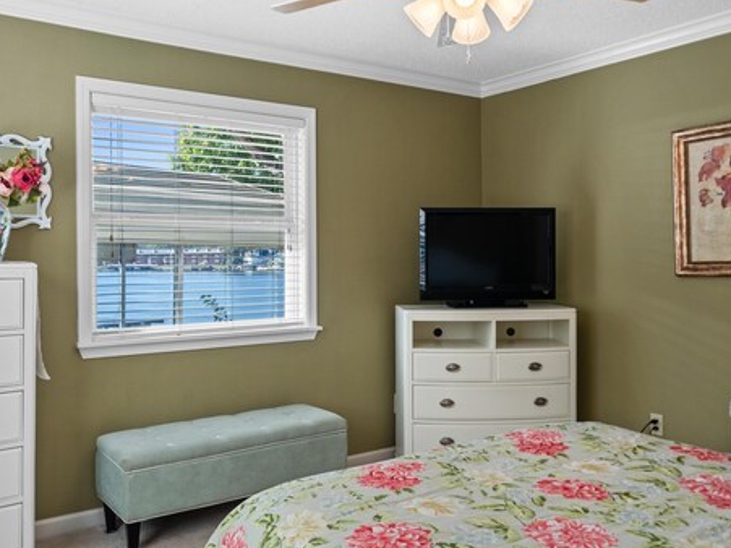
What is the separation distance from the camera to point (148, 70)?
360 centimetres

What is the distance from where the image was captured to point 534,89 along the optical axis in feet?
15.3

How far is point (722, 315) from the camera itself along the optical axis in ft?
12.2

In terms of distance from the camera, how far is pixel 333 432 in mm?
3708

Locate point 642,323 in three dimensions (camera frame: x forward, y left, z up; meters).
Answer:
(4.09, -1.59, -0.28)

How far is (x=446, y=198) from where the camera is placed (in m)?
4.84

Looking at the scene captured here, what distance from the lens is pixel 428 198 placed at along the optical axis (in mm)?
4749

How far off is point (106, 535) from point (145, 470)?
21.3 inches

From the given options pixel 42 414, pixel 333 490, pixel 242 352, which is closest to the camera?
pixel 333 490

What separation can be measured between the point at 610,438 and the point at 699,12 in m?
2.32

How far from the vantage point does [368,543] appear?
62.3 inches

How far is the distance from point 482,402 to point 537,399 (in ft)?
1.08

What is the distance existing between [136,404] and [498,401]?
6.61 ft

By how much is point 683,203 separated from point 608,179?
532 millimetres

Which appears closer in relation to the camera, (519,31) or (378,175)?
(519,31)

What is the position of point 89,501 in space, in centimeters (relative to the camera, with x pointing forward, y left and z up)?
(347, 137, -113)

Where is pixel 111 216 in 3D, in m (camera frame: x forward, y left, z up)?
(3.54, 1.30, 0.29)

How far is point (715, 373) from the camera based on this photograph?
12.3 ft

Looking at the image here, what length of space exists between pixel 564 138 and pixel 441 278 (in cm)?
122

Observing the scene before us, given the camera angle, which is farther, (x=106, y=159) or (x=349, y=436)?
(x=349, y=436)

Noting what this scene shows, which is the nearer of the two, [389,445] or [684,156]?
[684,156]

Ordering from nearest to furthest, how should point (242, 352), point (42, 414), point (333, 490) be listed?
point (333, 490) < point (42, 414) < point (242, 352)

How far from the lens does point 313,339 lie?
166 inches
